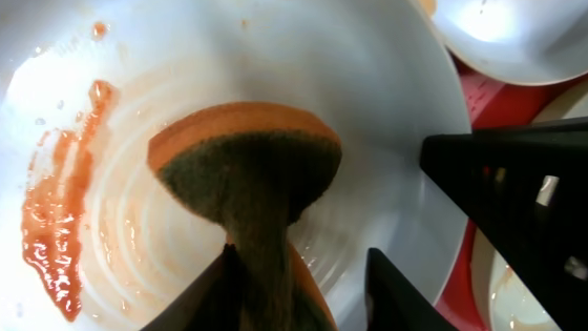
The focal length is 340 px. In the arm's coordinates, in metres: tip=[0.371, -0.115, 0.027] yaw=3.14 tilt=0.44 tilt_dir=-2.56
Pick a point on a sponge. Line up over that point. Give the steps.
Sponge: pixel (247, 167)
Going straight down, the gripper lands at: (299, 266)
Error right in the picture ≈ -0.011 m
Error up in the picture ≈ 0.026 m
Picture right, in the arm's axes = (cos(yaw), sin(yaw)) = (cos(3.14), sin(3.14)) = (-1.000, 0.002)
Picture up, in the arm's axes = (-sin(yaw), cos(yaw)) = (-0.002, -1.000)
Move = error right * picture right + error up * picture up = -0.011 * (-1.000, 0.002) + 0.026 * (-0.002, -1.000) = (0.011, -0.026) m
Target = tip + move = (0.371, -0.115) + (0.011, -0.026) = (0.382, -0.141) m
Length of the move = sqrt(0.011^2 + (-0.026)^2) = 0.028 m
Already lined up (within 0.02 m)? 0.028 >= 0.02, so no
